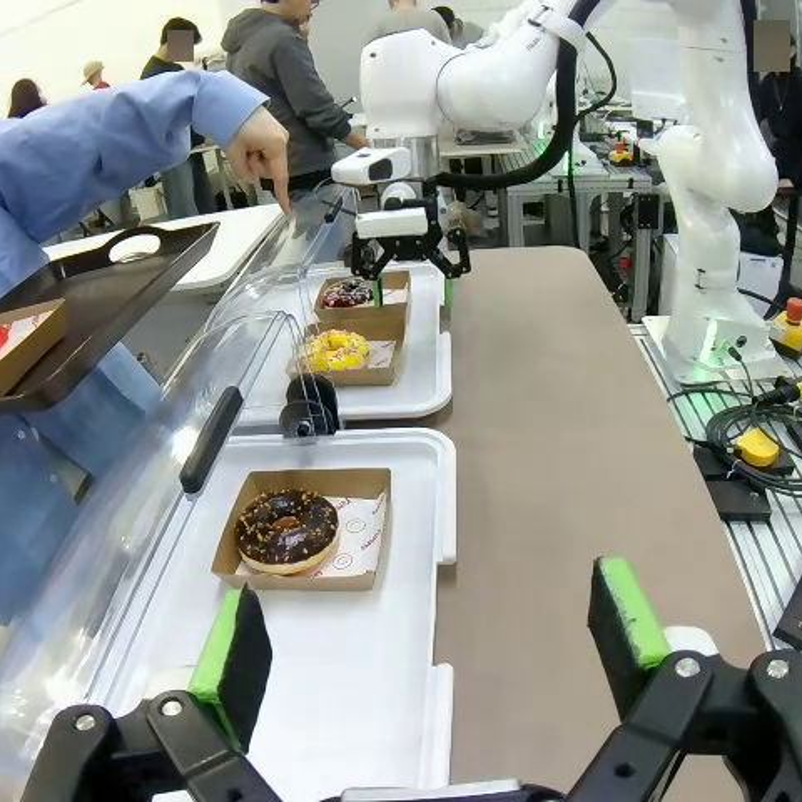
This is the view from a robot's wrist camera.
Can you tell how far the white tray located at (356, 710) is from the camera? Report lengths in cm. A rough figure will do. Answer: 39 cm.
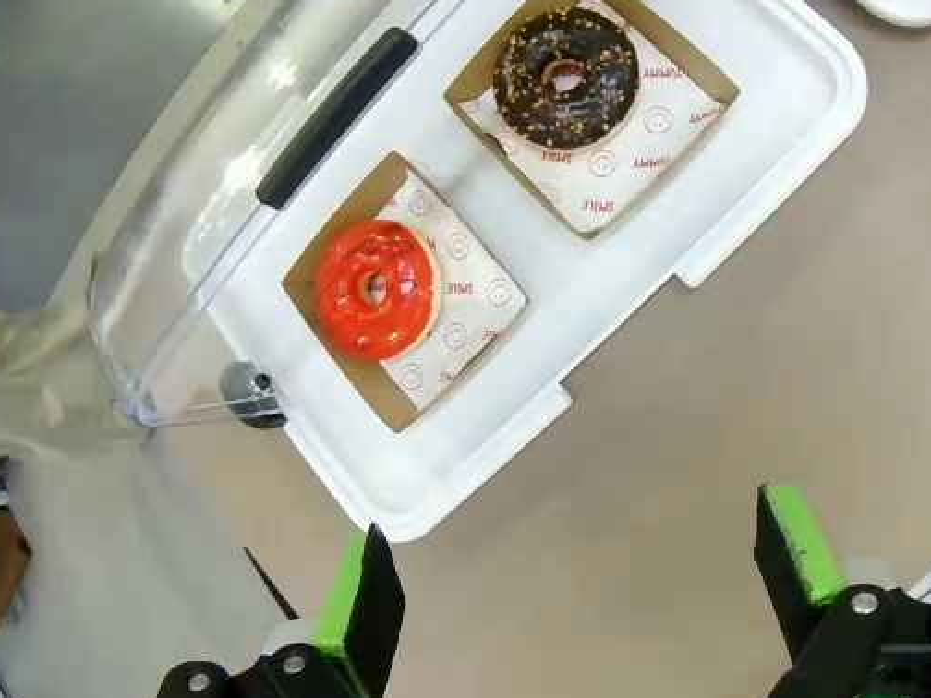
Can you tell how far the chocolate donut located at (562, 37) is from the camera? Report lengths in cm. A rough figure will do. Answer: 39 cm.
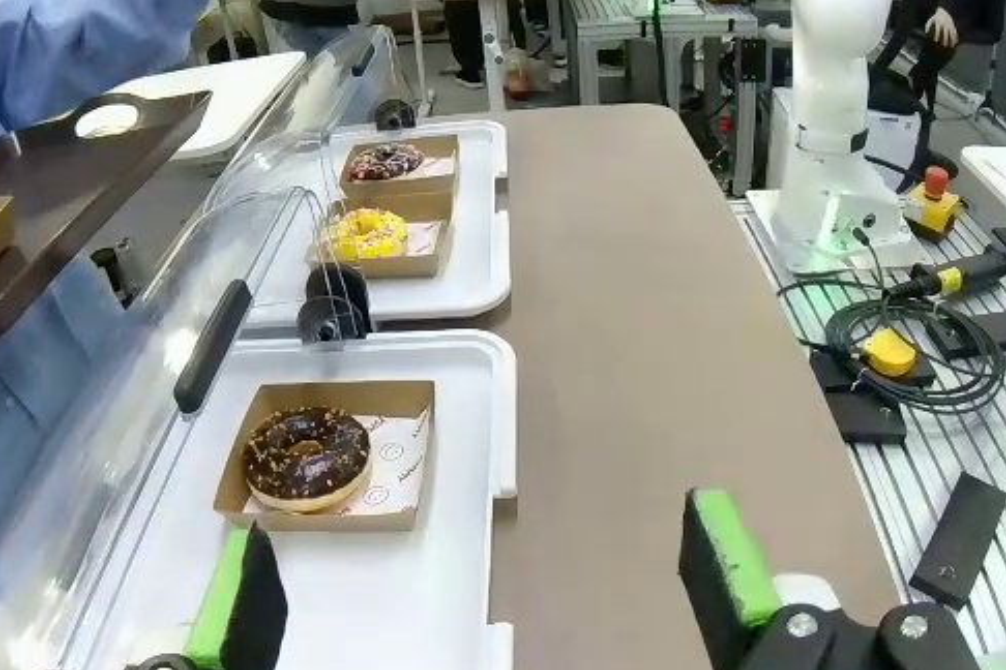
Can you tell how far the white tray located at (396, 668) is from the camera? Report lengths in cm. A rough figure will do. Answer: 40 cm.
